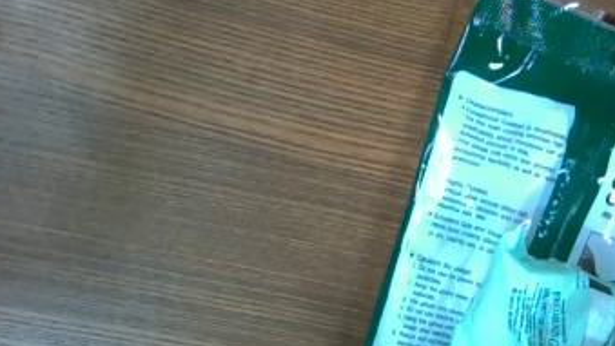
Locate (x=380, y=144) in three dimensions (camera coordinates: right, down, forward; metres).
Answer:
(0.031, -0.012, 0.249)

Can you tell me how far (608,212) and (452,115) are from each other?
0.08 m

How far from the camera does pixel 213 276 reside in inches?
9.83

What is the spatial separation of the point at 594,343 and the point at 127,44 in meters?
0.21

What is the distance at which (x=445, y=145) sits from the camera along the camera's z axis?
23.8 centimetres

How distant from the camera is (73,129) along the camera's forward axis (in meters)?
0.25

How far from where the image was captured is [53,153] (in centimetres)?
24.7

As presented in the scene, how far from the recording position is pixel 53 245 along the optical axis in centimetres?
24.8

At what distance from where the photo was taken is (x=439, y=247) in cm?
23.6

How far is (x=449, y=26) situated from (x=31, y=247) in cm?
19.8

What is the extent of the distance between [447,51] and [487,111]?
3.2cm

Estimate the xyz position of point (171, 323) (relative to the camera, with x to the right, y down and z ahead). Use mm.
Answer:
(-57, 63, 250)

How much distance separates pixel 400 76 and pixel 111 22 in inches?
4.80

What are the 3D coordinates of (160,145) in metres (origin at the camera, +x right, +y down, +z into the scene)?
(-0.061, -0.011, 0.248)

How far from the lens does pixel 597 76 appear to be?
0.24 meters

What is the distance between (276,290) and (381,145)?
76mm

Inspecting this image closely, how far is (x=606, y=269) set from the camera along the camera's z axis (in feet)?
0.79

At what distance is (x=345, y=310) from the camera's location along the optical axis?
25.1 cm
